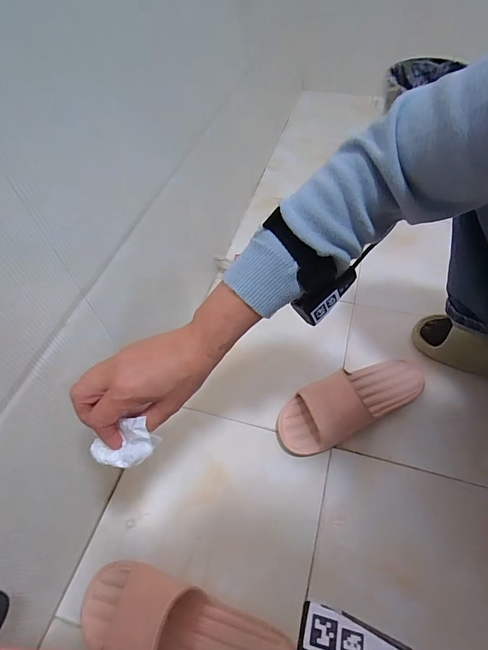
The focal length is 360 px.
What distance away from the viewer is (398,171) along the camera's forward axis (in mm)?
270

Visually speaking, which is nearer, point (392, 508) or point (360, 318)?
point (392, 508)

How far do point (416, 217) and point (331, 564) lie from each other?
17.73 inches

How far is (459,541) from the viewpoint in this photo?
0.491 metres

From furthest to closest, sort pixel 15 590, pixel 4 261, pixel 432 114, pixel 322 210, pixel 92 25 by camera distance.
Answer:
pixel 4 261 → pixel 15 590 → pixel 92 25 → pixel 322 210 → pixel 432 114

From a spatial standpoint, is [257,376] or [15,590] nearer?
[15,590]

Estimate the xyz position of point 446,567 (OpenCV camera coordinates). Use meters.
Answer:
(0.270, 0.322, 0.474)

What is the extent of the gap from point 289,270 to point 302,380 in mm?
414

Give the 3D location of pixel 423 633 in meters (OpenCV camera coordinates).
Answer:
(0.213, 0.366, 0.426)

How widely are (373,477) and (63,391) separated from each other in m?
0.446

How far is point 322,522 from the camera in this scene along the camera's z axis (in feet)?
1.691

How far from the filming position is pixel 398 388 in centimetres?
61.1

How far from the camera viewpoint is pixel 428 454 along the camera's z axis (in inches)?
22.00

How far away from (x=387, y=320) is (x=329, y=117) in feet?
2.619

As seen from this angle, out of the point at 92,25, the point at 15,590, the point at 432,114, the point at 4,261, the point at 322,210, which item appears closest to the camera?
the point at 432,114

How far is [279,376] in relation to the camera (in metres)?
0.695

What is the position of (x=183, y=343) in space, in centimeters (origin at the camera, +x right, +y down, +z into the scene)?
(-5.3, 1.6, 32.8)

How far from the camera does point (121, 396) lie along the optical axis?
12.31 inches

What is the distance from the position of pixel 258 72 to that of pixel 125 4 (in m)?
0.471

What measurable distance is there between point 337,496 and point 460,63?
109.6 cm

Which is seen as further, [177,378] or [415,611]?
[415,611]

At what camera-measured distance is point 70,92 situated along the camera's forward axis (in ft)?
1.651

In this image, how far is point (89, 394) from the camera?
1.086ft
